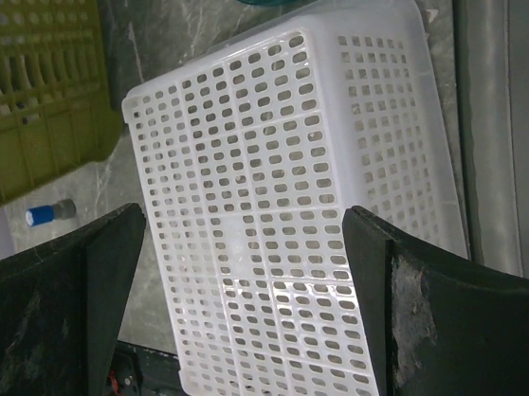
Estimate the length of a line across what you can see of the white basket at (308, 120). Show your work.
Physical size ≈ 24.4 cm
Opposite edges: (153, 238), (451, 173)
Apparent size = √((451 - 153)² + (238 - 173)²) = 305 px
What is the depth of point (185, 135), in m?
0.283
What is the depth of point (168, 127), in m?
0.292
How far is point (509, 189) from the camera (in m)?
0.202
